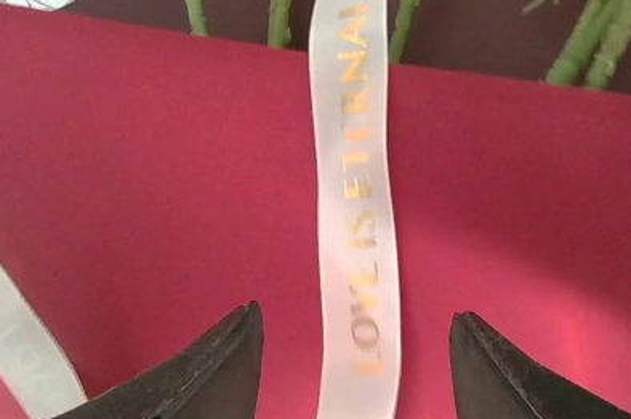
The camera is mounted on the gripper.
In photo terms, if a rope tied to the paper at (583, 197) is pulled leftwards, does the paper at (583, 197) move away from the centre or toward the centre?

Toward the centre.

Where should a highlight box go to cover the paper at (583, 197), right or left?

Right.

